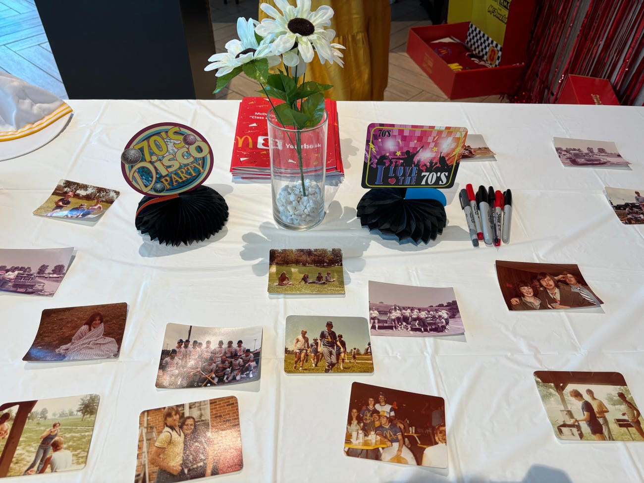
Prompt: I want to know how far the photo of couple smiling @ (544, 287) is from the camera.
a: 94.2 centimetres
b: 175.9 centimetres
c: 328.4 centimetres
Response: a

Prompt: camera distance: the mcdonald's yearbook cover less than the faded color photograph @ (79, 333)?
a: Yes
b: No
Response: b

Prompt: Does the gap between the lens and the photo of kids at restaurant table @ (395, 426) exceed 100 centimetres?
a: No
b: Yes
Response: a

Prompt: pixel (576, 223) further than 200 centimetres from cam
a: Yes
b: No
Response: b

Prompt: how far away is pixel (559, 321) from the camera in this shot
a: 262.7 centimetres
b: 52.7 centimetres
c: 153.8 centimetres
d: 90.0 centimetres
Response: d

